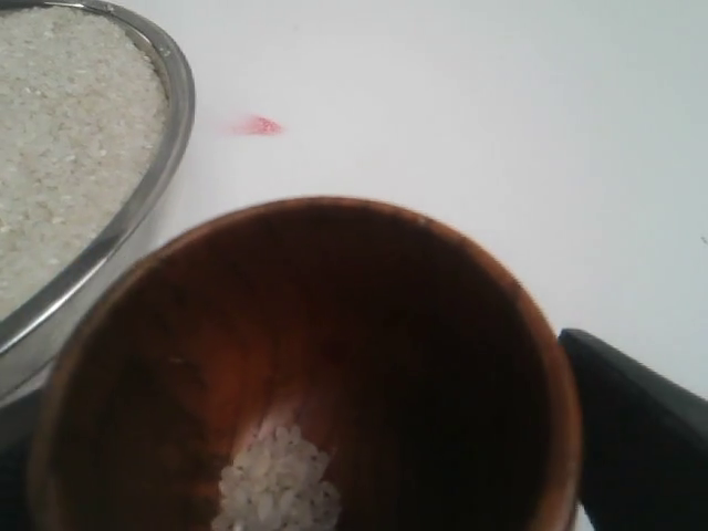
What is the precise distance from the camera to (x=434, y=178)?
0.214 m

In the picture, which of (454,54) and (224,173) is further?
(454,54)

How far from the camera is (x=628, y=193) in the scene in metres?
0.204

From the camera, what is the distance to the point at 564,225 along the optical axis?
0.195 meters

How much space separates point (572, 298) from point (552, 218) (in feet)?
0.116

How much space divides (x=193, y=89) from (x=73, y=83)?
0.050m

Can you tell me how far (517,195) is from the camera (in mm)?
206

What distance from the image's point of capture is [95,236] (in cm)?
16.0

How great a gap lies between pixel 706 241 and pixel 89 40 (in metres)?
0.246

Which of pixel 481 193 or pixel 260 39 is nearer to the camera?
pixel 481 193

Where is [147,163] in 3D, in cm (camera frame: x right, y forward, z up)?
(-6.9, 18.3, 2.7)

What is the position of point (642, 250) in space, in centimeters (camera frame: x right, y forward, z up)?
(9.7, 18.5, -0.2)

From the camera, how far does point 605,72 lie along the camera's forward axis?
0.848 feet

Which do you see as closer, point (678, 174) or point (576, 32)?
point (678, 174)

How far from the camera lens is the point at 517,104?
0.245 metres

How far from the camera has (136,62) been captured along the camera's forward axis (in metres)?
0.217

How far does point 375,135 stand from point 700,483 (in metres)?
0.186
